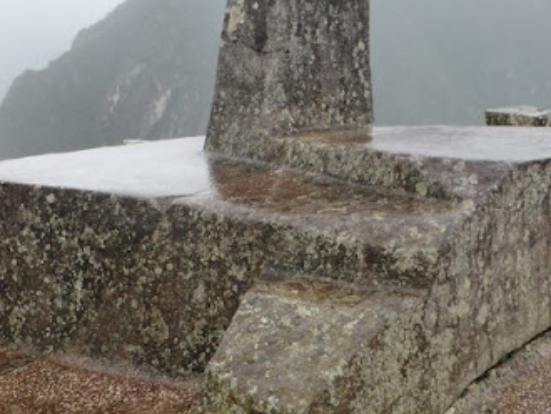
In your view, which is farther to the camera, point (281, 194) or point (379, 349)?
point (281, 194)

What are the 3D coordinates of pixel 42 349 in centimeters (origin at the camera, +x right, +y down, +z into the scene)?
(-93, 57, 290)

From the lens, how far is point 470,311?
2482mm

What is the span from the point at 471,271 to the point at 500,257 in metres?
0.19

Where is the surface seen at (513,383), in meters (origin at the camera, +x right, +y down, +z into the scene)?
(0.84, 0.62, 2.60)

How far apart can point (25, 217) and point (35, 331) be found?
463mm

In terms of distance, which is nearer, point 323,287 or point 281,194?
point 323,287

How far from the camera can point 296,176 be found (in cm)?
314

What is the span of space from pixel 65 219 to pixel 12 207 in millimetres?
261

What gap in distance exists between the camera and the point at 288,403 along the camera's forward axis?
199cm

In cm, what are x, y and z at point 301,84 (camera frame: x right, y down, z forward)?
(13, -61, 371)

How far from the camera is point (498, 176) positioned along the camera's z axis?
2571mm

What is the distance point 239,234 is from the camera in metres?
2.53

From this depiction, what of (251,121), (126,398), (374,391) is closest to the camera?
(374,391)

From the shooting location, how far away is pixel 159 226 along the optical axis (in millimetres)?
2656

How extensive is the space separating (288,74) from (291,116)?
21 cm

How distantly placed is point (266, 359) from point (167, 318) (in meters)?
0.65

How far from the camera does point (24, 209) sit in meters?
2.88

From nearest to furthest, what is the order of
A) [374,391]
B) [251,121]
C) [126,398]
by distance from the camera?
[374,391], [126,398], [251,121]

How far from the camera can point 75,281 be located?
9.29ft

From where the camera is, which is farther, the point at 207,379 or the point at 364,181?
the point at 364,181

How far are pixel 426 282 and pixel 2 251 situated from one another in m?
1.70

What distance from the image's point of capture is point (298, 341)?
7.10ft
